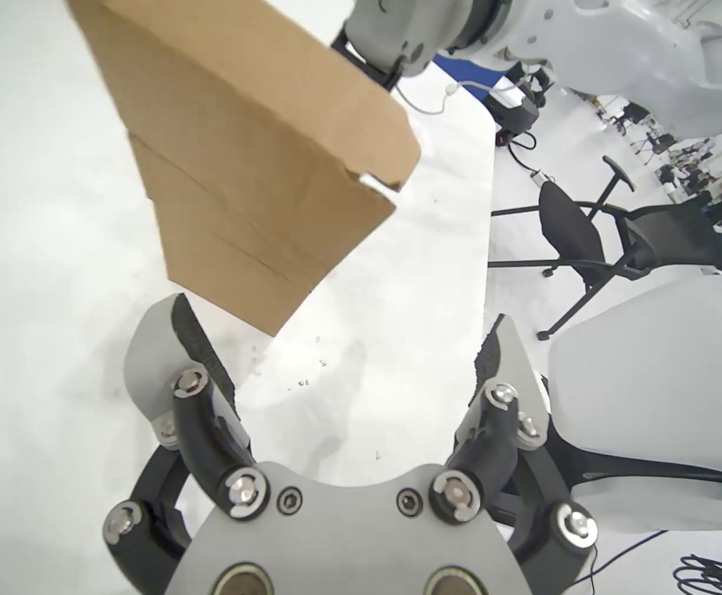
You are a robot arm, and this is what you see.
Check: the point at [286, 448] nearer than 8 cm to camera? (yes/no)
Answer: No.
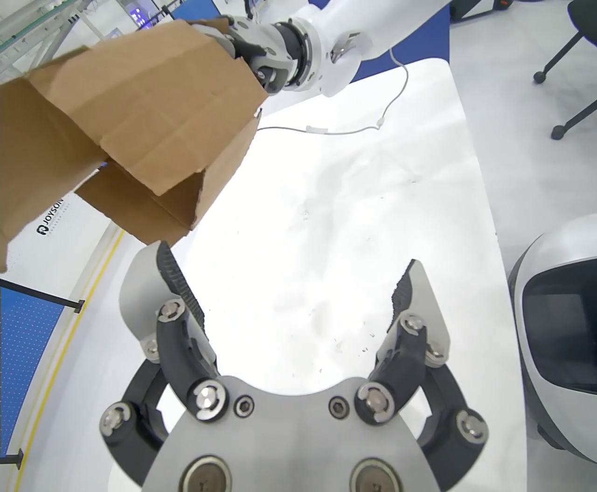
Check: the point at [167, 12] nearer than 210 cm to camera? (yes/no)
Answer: No.
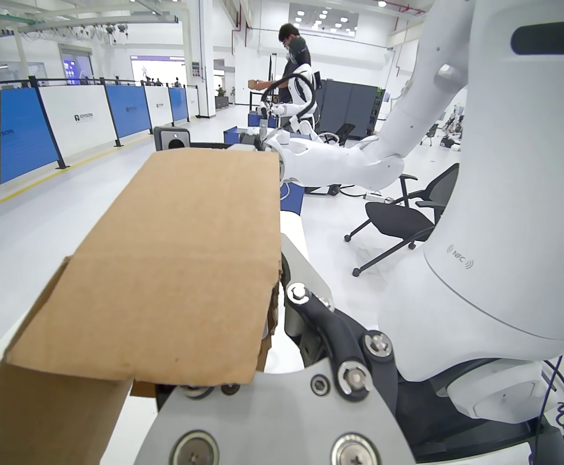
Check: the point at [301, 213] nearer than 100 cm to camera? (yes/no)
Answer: No.
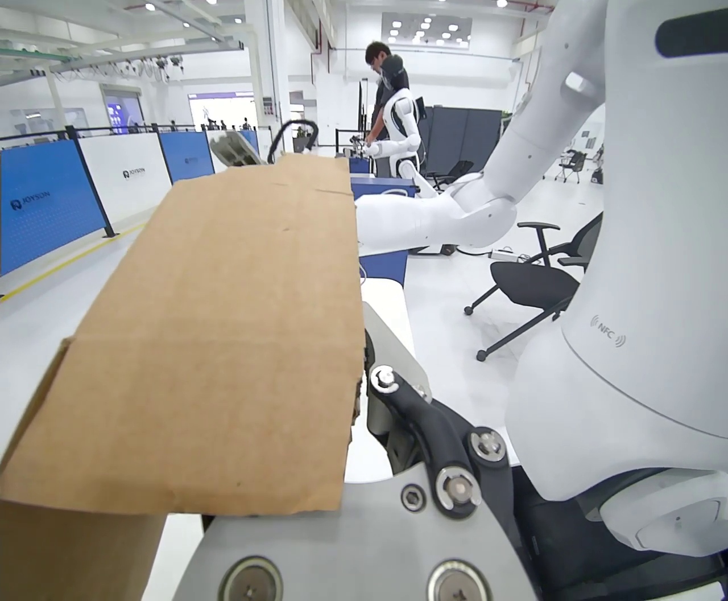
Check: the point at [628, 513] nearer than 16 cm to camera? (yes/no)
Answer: No.
